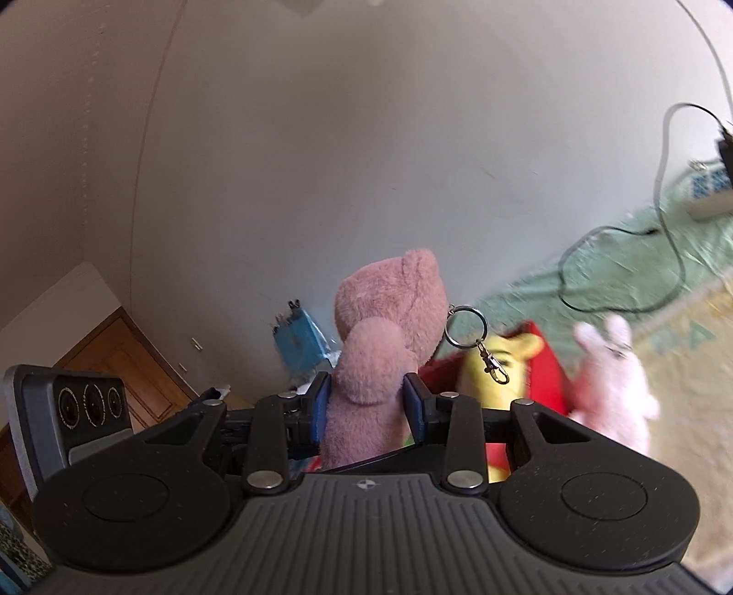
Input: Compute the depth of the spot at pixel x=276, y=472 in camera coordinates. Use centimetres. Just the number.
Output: 5.8
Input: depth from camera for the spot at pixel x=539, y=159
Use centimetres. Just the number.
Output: 54.0
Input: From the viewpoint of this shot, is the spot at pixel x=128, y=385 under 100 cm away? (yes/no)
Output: no
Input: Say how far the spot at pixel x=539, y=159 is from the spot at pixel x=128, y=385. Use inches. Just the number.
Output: 111.8
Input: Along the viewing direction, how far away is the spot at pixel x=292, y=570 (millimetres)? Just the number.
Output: 35
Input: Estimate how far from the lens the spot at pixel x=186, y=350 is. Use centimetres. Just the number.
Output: 191.4
